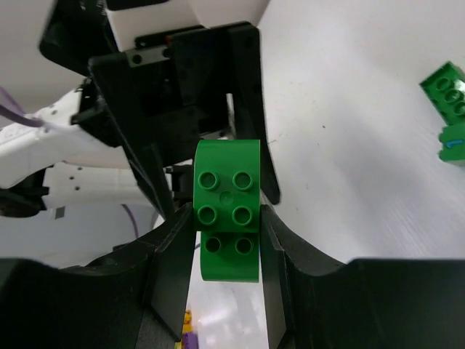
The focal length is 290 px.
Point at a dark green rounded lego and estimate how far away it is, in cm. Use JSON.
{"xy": [227, 182], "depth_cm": 13.4}
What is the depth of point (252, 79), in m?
0.193
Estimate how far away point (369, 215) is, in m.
0.334
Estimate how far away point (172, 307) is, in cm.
9.3
